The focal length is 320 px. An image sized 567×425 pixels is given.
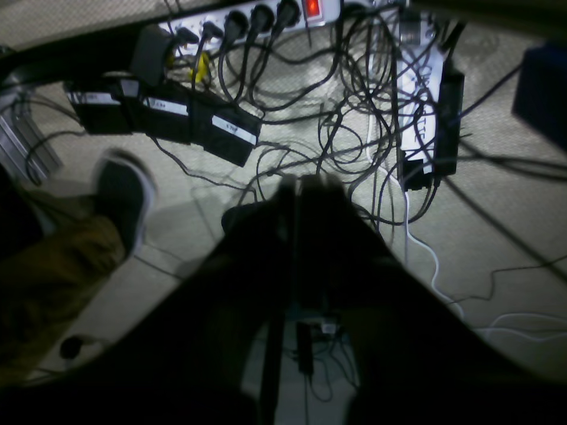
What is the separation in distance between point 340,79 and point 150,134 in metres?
0.403

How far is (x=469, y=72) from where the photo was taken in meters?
0.593

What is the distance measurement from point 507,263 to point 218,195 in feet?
2.615

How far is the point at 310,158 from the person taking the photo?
0.724 metres

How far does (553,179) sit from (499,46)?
341mm

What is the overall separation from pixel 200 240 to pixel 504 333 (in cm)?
98.4

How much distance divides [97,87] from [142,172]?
21.0 cm

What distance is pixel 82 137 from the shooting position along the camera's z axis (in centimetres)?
78.8

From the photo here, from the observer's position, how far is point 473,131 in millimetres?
653

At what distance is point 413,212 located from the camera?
765 mm

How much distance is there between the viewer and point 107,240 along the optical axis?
744mm

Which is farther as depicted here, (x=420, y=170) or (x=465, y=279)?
(x=465, y=279)

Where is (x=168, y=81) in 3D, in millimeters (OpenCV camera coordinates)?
(-213, -244, 618)

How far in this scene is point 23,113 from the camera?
0.737 meters

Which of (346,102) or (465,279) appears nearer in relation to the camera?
(346,102)

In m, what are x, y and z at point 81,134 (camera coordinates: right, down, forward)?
(-0.467, -0.180, 0.784)

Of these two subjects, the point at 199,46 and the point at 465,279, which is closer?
the point at 199,46

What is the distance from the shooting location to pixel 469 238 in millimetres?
800

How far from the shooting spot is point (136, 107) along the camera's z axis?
0.650 m

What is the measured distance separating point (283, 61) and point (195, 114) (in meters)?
0.202

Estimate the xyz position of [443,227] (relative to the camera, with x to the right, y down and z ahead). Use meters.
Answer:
(0.412, 0.039, 0.791)
